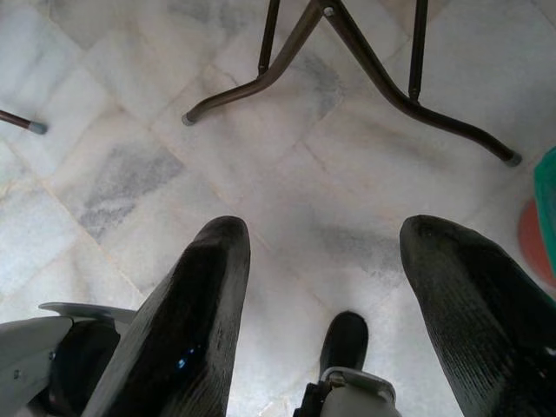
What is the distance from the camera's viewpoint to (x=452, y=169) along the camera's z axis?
64.9cm

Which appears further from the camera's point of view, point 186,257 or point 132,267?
point 132,267

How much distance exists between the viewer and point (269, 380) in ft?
2.074

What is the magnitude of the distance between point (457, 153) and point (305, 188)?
0.290 meters

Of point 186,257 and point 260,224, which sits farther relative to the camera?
point 260,224

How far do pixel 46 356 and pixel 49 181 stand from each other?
25.74 inches

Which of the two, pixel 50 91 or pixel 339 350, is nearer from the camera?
pixel 339 350

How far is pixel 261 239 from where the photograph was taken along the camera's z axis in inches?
27.10

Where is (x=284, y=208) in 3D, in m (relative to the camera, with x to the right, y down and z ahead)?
(0.011, 0.004, 0.693)

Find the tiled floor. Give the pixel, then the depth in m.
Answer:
[130,173], 0.779 m

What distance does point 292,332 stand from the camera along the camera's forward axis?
25.25 inches

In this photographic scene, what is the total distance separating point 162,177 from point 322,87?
39.1cm

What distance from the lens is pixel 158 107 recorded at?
2.643 ft

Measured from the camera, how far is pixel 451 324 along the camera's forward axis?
0.240 ft

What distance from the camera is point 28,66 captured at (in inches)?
35.64

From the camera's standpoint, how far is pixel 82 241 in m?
0.767

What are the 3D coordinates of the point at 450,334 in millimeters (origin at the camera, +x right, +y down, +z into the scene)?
(36, 27, 74)

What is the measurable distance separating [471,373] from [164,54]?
3.021 feet
